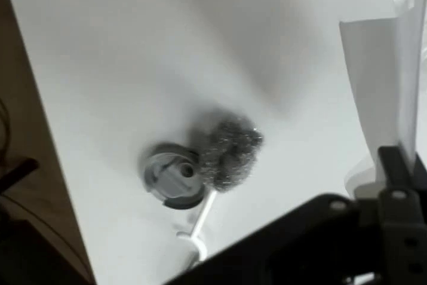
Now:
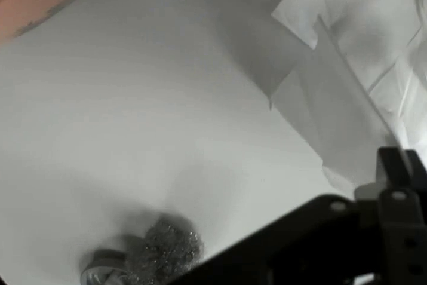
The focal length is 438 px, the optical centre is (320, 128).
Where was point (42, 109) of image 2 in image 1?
[162, 11]
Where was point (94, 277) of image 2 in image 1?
[153, 165]
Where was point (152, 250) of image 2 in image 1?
[215, 146]
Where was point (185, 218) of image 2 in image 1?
[249, 120]
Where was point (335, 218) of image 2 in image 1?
on the gripper
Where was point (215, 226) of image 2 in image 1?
[272, 130]
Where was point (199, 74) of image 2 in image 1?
[298, 0]
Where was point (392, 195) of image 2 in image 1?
on the gripper
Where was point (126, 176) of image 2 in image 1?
[213, 78]
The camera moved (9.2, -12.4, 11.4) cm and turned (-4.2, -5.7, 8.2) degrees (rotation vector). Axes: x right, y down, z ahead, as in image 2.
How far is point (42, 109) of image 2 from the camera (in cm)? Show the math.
Match in image 1: (162, 11)
Lens distortion: small
With the camera's turn undone = (162, 11) rotated by (4.2, 5.7, -8.2) degrees = (190, 1)
Shift in x = 190 - 42 = 148 px
Pixels from centre = 190 - 320 = -130 px
Depth = (focal length * move right - pixels from centre * move ahead) / shift = (438 * 9.2 - (-130) * 11.4) / 148 = (4029.6 - (-1482)) / 148 = 5511.6 / 148 = 37.2 cm
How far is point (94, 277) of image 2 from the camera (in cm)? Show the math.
Match in image 1: (153, 165)
Lens distortion: small
With the camera's turn undone = (153, 165) rotated by (4.2, 5.7, -8.2) degrees = (206, 152)
Shift in y = 152 - 277 = -125 px
Pixels from centre = 152 - 128 = 24 px
Depth = (focal length * move down - pixels from centre * move ahead) / shift = (438 * (-12.4) - 24 * 11.4) / (-125) = (-5431.2 - 273.6) / (-125) = -5704.8 / (-125) = 45.6 cm
